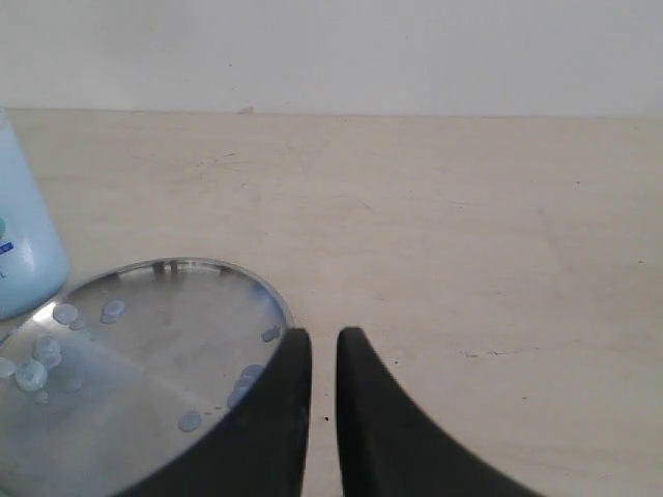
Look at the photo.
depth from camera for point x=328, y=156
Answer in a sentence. Measured from the camera, point x=328, y=156 is 0.590 metres away.
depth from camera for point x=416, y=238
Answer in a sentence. Measured from the camera, point x=416, y=238 is 0.453 metres away.
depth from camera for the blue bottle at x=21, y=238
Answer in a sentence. Measured from the camera, the blue bottle at x=21, y=238 is 0.364 metres away.
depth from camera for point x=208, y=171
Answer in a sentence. Measured from the camera, point x=208, y=171 is 0.567 metres away.
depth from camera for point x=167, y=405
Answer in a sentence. Measured from the camera, point x=167, y=405 is 0.316 metres away.
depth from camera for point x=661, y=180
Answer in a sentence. Measured from the camera, point x=661, y=180 is 0.522 metres away.
